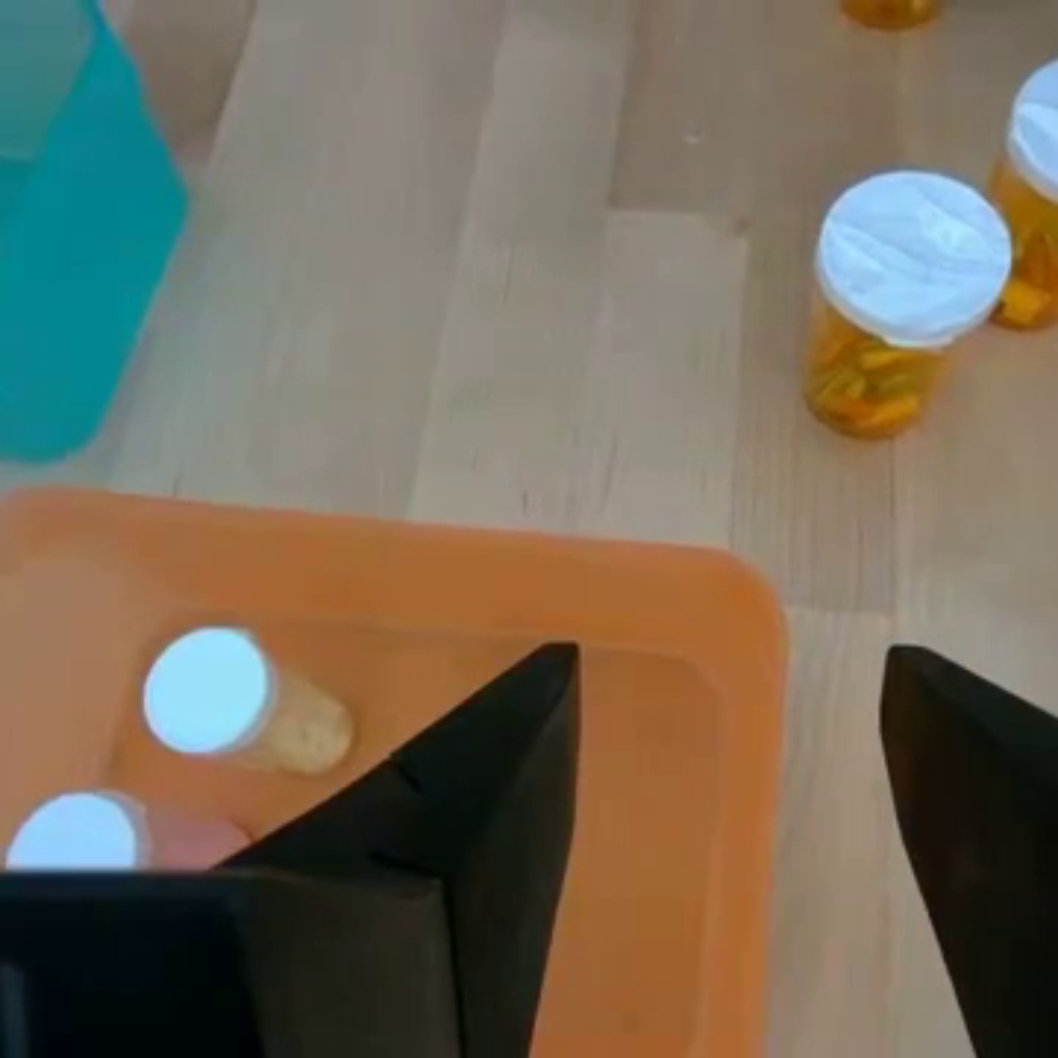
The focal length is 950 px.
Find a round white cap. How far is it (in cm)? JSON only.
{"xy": [912, 239], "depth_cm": 23.0}
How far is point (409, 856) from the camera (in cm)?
6.2
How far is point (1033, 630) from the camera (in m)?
0.265
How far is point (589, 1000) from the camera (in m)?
0.236
